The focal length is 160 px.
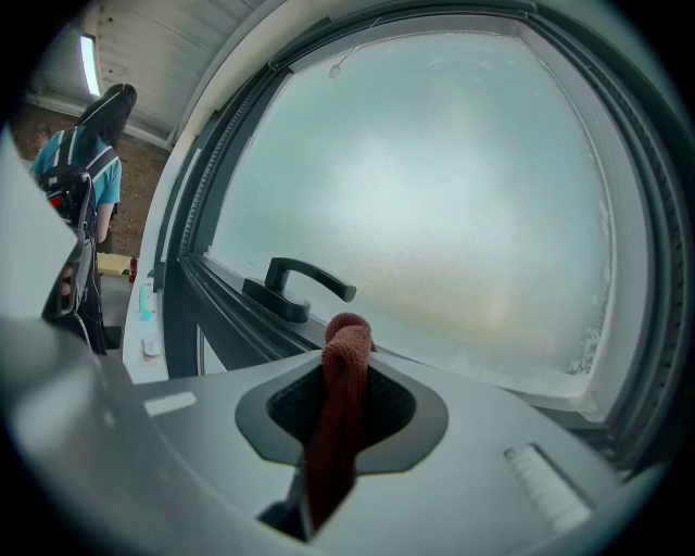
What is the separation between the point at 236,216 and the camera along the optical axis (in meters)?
0.337

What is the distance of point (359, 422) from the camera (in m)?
0.076

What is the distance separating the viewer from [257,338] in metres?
0.141

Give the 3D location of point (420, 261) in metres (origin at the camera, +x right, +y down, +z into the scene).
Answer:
(0.069, -0.012, 0.150)

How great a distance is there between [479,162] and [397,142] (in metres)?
0.100

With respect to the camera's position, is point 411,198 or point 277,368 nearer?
point 277,368

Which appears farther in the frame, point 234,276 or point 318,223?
point 234,276

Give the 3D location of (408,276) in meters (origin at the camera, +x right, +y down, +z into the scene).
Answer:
(0.059, 0.003, 0.153)

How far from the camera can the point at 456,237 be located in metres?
0.136

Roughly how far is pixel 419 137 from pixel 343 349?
0.781 feet

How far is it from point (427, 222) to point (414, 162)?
7.7 cm

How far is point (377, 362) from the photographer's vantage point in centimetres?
8.0

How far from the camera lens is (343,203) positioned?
19.6cm

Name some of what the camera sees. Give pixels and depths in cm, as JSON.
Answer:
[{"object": "cloth", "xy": [338, 413], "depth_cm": 7.7}]

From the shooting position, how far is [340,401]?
0.078m

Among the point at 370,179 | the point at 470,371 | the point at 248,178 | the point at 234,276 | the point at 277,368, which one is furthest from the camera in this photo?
the point at 248,178

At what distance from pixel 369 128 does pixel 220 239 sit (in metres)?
0.426

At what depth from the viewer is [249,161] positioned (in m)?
0.359
